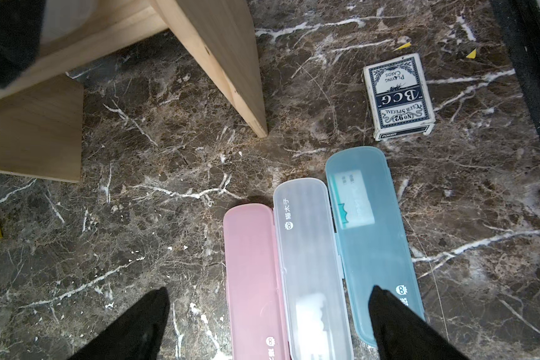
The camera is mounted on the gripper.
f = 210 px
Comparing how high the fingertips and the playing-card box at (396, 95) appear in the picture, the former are lower.
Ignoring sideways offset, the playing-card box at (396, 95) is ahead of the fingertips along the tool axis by 22.1 centimetres.
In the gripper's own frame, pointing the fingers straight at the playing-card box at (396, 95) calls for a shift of 16.4 centimetres to the right and 5.8 centimetres up.
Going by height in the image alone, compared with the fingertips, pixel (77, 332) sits lower.
